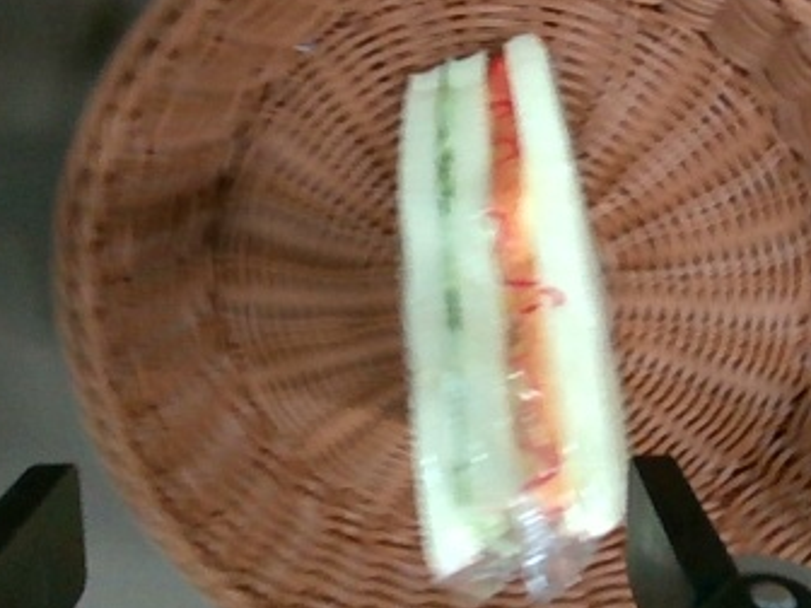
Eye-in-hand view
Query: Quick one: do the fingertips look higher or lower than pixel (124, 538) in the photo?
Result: Higher.
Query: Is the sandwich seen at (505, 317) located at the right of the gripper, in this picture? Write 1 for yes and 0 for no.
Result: 1
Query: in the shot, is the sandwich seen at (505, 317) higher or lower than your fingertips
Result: Higher.
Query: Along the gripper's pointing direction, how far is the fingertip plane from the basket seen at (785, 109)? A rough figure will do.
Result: Around 15 cm.
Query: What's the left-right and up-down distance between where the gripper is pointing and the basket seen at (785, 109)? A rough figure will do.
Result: Right by 11 cm, then up by 5 cm.
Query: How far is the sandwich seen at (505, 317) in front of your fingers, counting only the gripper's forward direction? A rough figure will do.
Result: Around 8 cm.
